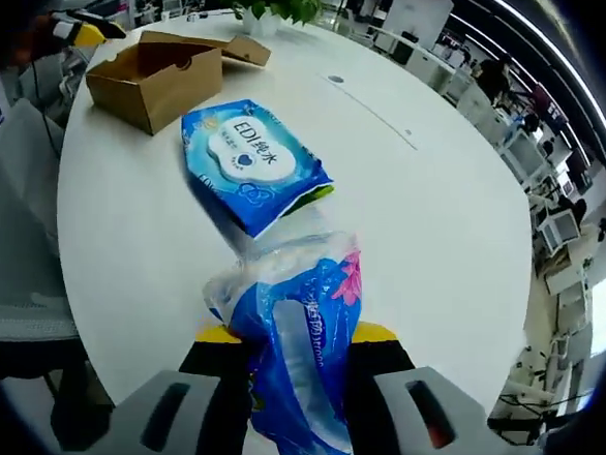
<question>Estimate depth: pixel <321, 259>.</question>
<answer>It's 9.0 centimeters away.</answer>
<question>how far away is pixel <145, 284> from the camera in this shot</question>
<answer>Approximately 16.0 centimeters.</answer>
<question>Could you estimate how far pixel <168, 360> is from the camera?</question>
<answer>Approximately 13.6 centimeters.</answer>
<question>Tell me how far into the scene pixel <381, 314> sits, measured from the camera.</question>
<answer>Its depth is about 20.1 centimeters.</answer>
<question>Pixel <245, 82> is further than pixel <453, 283> by how much?</question>
<answer>10.5 centimeters.</answer>
